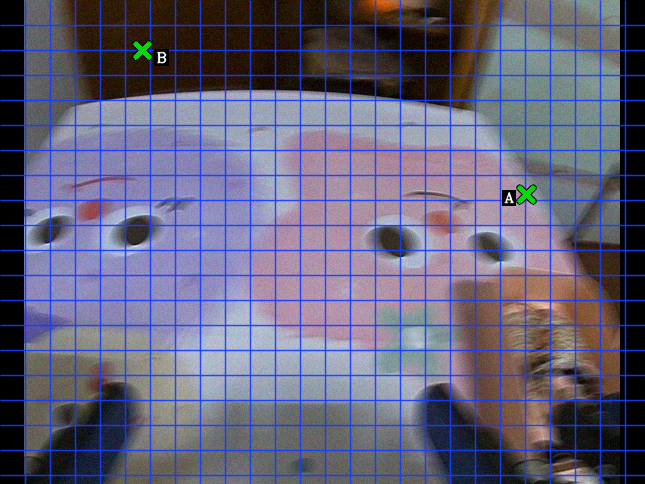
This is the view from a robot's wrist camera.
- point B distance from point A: 1.43 m
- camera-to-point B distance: 1.28 m
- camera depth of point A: 0.46 m
